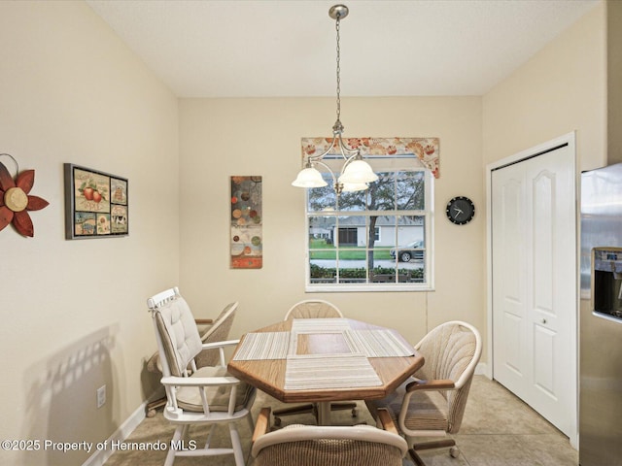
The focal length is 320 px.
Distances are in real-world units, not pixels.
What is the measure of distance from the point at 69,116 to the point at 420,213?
9.81 feet

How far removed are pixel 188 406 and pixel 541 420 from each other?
2570 millimetres

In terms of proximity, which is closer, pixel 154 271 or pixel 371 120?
pixel 154 271

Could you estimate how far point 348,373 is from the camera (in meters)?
1.54

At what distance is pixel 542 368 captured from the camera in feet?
8.13

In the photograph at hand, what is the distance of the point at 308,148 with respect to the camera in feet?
10.7

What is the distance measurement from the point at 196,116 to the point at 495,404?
3801mm

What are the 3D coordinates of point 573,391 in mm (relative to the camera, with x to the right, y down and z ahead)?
(1773, 1071, 2176)

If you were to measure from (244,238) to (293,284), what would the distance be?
0.69m

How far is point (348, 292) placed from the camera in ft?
10.7

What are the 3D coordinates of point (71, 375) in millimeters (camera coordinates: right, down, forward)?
(-1318, 783, 1775)

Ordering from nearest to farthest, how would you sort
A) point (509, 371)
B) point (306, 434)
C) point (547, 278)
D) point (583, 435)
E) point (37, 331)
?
point (306, 434) → point (37, 331) → point (583, 435) → point (547, 278) → point (509, 371)

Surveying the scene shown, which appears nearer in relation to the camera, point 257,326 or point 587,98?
point 587,98

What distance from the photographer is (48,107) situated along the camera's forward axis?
1631 mm

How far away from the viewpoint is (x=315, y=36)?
2268mm

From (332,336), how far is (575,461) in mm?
1694

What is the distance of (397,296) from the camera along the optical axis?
3.27 m

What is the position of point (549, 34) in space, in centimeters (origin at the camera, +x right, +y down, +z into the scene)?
(169, -140, 228)

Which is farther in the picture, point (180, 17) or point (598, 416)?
point (180, 17)

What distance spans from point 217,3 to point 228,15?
0.11 m

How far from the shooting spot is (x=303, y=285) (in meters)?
3.27

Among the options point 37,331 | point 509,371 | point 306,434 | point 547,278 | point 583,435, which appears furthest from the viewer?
point 509,371

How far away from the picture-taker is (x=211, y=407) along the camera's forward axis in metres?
1.76
